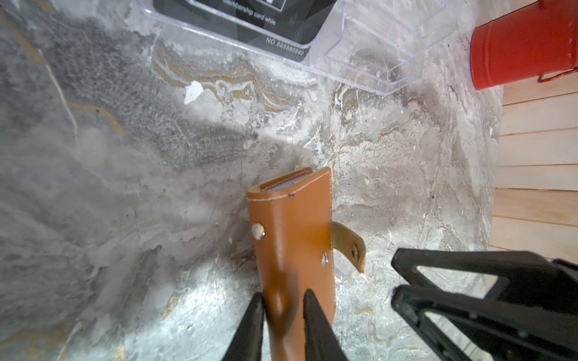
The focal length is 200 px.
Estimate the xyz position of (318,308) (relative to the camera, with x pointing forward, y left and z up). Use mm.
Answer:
(79, -14, -44)

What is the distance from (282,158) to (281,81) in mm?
48

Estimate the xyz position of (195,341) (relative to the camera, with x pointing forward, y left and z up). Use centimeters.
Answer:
(11.4, 4.9, -8.2)

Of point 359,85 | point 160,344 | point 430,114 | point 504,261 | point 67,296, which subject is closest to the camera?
point 67,296

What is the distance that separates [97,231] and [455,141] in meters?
0.412

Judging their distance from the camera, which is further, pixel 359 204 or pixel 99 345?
pixel 359 204

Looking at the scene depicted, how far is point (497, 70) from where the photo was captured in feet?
0.987

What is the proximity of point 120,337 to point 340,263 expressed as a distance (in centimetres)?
15.1

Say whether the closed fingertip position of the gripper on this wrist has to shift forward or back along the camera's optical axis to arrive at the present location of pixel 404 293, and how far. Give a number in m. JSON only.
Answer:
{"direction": "forward", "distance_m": 0.019}

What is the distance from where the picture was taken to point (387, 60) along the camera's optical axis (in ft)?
0.644

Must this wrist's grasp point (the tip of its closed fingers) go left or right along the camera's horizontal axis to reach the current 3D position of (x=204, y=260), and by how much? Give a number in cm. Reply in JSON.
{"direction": "left", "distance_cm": 4.3}

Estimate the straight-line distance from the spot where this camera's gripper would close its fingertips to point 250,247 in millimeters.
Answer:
43

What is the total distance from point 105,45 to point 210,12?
4.8 centimetres

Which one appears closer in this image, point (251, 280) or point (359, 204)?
point (251, 280)

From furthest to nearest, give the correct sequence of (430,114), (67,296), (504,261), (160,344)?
1. (430,114)
2. (504,261)
3. (160,344)
4. (67,296)

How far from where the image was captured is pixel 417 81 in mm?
231

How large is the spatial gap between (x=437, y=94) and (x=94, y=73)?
13.27 inches

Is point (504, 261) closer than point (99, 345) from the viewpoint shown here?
No

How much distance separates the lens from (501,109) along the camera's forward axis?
0.436 meters

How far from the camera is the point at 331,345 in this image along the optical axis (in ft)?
0.202

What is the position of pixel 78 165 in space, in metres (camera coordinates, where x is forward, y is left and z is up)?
(0.084, 0.085, 0.008)

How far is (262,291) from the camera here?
3.41 inches

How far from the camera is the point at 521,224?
0.466 m

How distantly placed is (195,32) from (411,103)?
8.86 inches

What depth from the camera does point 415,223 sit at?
0.819 feet

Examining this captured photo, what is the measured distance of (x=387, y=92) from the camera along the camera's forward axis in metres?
0.195

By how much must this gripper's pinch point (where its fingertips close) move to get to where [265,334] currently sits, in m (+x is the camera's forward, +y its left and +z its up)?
(0.040, 0.011, -0.041)
